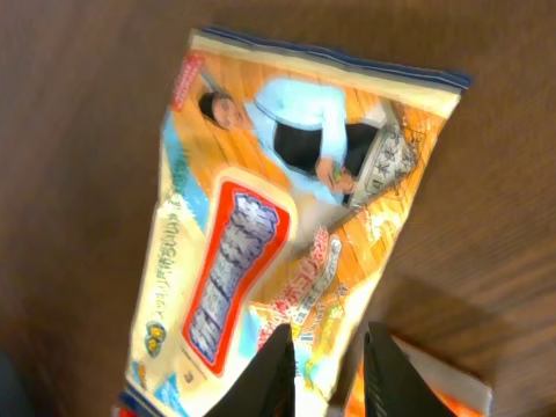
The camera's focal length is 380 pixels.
Prompt: Along the approach direction, how far must the gripper still advance to reach the bag at pixel (304, 125)?
A. 2 cm
B. 16 cm
C. 4 cm
D. 8 cm
Response: D

Prompt: sideways + vertical offset from gripper axis to the bag at pixel (304, 125)
A. left: 1 cm and up: 4 cm
B. left: 1 cm and down: 4 cm
Response: A

